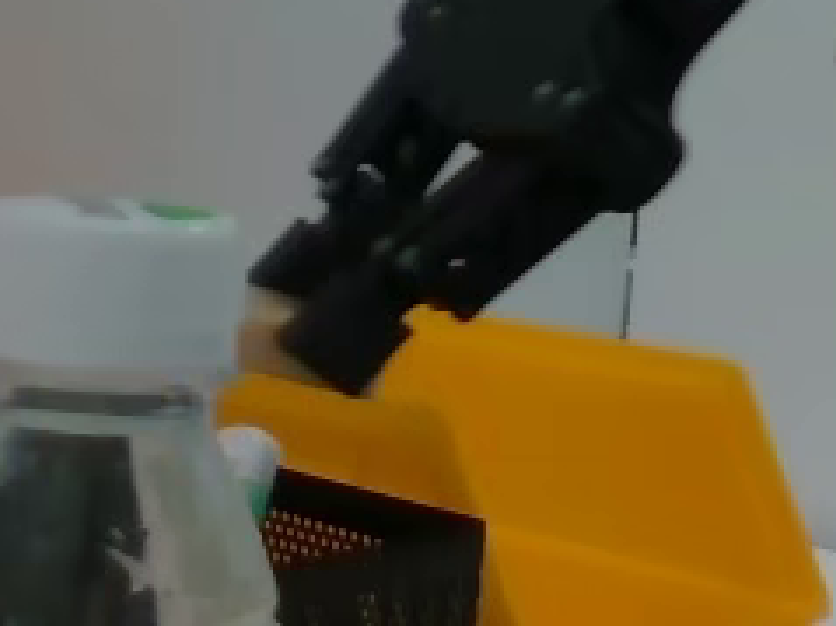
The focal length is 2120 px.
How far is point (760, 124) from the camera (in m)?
0.974
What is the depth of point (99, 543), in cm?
24.0
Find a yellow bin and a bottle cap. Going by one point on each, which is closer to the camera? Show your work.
Yellow bin: pixel (652, 575), depth ~ 59.9 cm
Bottle cap: pixel (85, 285), depth ~ 23.9 cm
Depths: 23.9 < 59.9
Answer: bottle cap
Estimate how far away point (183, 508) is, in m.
0.247
